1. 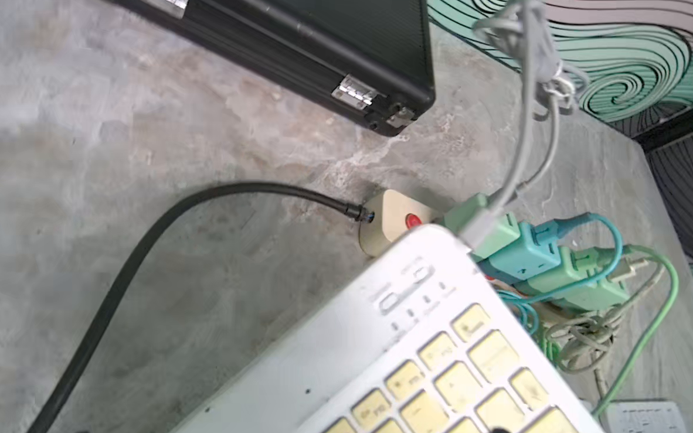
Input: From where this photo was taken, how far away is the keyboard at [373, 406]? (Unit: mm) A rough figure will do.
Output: ~149 mm
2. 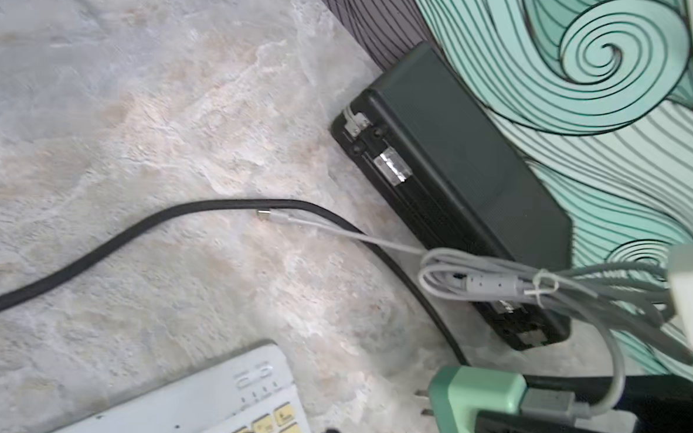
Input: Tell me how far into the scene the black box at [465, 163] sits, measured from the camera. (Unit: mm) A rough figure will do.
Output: ~426 mm
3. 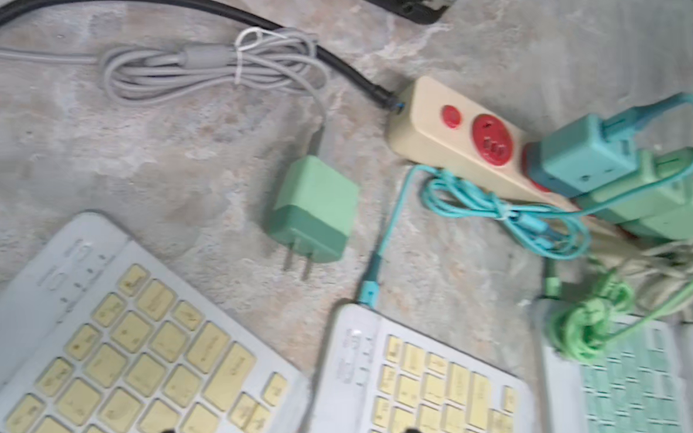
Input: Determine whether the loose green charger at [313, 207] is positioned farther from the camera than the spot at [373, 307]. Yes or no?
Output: No
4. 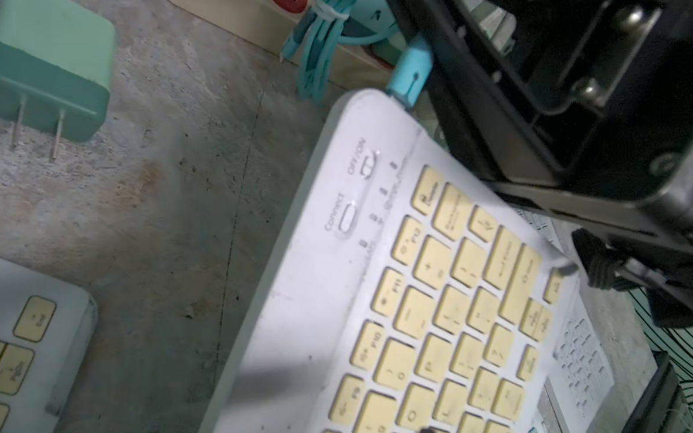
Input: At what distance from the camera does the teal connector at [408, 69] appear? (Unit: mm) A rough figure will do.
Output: ~120 mm
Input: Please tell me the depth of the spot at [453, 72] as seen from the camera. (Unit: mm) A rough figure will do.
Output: ~123 mm
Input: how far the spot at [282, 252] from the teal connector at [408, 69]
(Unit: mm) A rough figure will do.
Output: ~62 mm
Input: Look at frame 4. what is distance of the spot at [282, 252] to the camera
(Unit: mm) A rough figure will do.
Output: ~105 mm
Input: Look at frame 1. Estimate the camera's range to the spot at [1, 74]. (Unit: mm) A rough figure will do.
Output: ~212 mm
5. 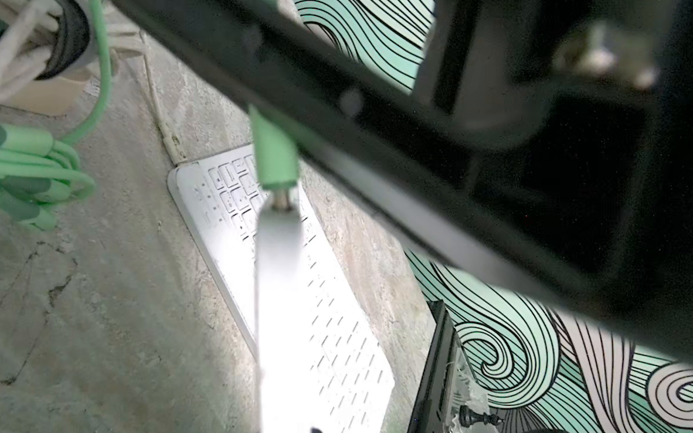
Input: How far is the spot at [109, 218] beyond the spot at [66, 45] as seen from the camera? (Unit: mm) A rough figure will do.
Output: ~58 mm
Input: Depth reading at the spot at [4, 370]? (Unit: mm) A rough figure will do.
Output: ~125 mm
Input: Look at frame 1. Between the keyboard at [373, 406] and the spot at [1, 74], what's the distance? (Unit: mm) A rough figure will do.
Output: ~271 mm
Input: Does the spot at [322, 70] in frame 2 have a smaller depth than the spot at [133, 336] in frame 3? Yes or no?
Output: No
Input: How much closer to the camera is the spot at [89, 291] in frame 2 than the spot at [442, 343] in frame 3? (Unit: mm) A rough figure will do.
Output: 68 mm
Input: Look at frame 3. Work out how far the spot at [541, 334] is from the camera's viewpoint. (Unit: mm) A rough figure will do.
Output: ~304 mm
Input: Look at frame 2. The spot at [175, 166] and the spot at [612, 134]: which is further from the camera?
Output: The spot at [612, 134]
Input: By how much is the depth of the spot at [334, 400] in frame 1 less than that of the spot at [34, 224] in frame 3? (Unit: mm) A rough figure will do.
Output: 27 mm
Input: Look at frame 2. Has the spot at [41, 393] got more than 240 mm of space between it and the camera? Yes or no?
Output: No
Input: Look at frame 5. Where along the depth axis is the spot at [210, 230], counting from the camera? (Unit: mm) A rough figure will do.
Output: ~238 mm
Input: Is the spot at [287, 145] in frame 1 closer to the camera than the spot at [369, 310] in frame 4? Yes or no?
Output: No
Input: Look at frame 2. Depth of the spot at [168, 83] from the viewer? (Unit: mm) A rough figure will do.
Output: ~301 mm
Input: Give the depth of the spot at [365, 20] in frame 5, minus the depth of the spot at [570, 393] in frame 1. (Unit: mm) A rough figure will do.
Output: 411 mm
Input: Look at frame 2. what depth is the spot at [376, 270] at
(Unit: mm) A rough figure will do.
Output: ~366 mm
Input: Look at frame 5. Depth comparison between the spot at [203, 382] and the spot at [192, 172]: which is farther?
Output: The spot at [192, 172]
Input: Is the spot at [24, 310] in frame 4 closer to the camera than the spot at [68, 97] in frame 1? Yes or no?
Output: Yes
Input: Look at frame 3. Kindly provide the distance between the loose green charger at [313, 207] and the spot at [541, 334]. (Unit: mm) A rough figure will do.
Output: ~198 mm
